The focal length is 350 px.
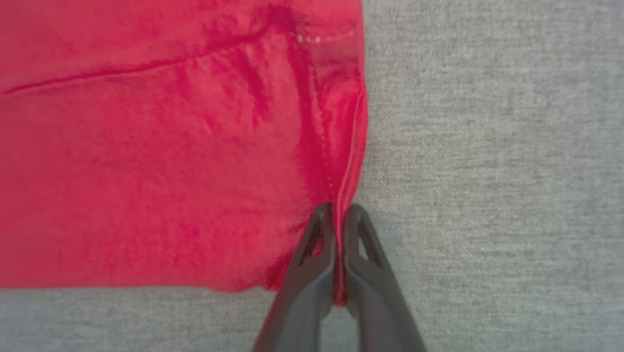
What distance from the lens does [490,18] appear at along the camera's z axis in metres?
0.100

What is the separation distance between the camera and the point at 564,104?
96 mm

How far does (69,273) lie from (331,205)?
3.33 inches

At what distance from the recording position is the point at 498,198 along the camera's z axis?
97 mm

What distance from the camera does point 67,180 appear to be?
0.357 ft

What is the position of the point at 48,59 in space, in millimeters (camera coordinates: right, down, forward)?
(-84, -37, 111)

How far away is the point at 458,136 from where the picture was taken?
98 millimetres

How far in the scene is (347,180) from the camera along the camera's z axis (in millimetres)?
97

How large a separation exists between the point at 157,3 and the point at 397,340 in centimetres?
11.4

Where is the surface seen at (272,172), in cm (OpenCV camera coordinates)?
(-1.1, -0.1, 10.1)

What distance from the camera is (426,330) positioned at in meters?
0.098

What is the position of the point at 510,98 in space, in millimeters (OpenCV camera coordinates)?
(57, -22, 98)

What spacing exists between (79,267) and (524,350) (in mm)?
135

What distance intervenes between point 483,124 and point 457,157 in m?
0.012

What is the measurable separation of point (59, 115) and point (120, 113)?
2.1 cm

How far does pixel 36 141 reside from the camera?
0.363ft

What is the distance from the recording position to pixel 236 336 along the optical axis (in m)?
0.104

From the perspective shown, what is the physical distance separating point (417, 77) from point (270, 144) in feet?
0.154
